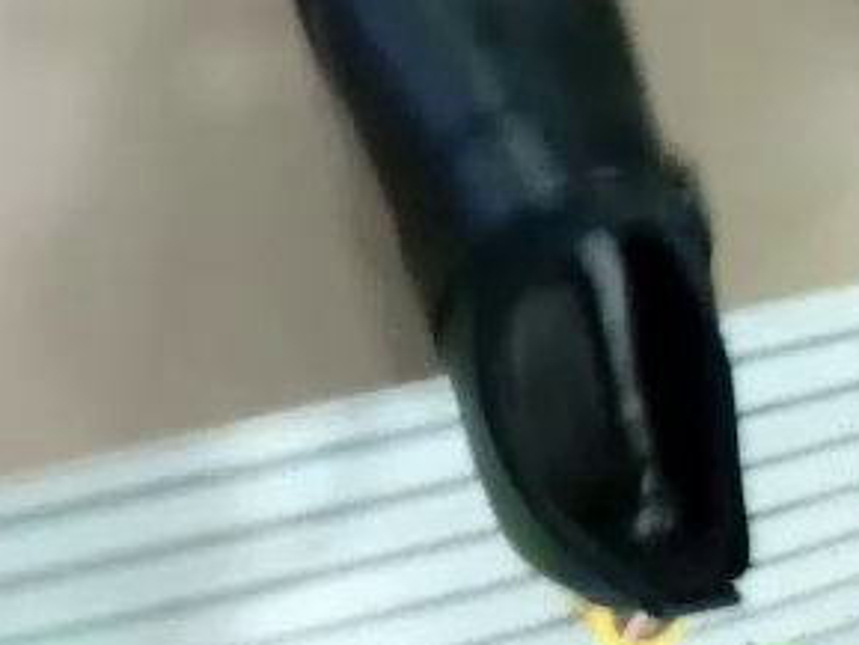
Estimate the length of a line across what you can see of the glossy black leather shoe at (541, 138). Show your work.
True size ≈ 6.8 cm
Edges: (387, 198), (642, 99)
Size in the image = √((642 - 387)² + (198 - 99)²) = 274 px
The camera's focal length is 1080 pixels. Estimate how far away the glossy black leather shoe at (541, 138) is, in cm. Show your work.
Depth = focal length × true size / size in the image = 1080 × 6.8 / 274 = 26.8 cm
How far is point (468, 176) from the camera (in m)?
0.239
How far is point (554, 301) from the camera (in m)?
0.247
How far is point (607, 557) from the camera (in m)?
0.268
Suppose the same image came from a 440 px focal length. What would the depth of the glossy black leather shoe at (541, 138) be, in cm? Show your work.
Depth = focal length × true size / size in the image = 440 × 6.8 / 274 = 10.9 cm
